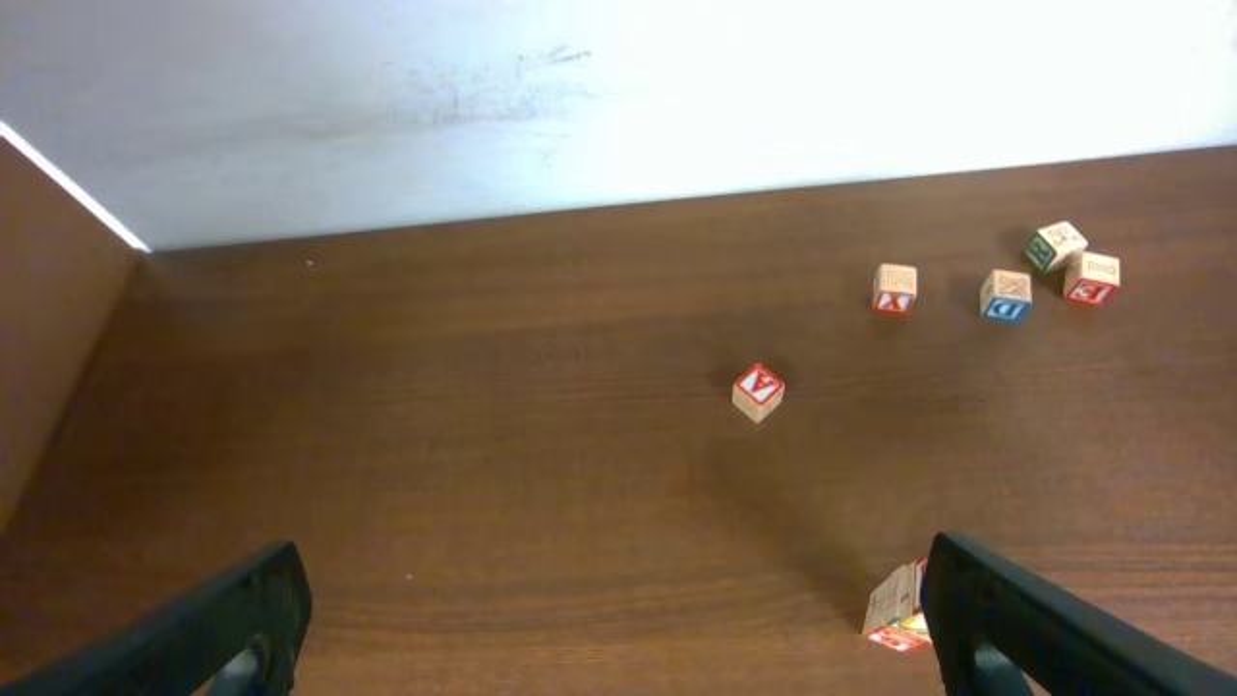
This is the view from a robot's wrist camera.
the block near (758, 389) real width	4.0 cm
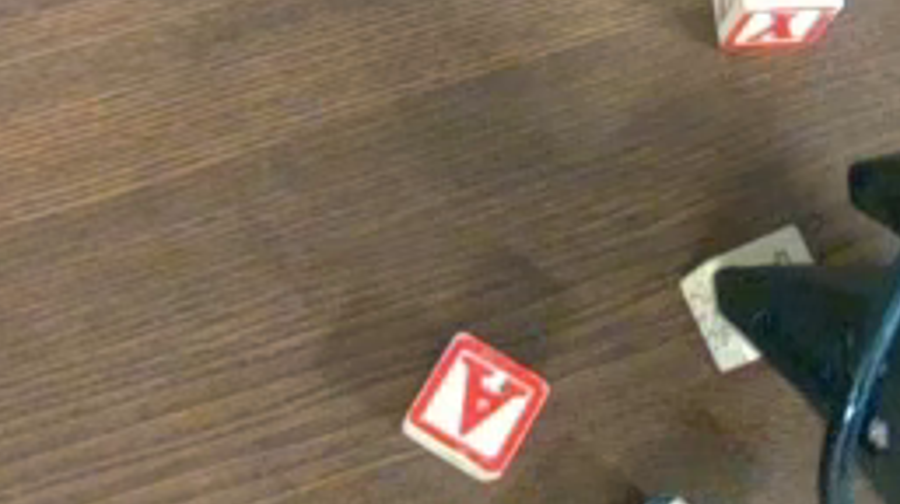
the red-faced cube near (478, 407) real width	3.1 cm
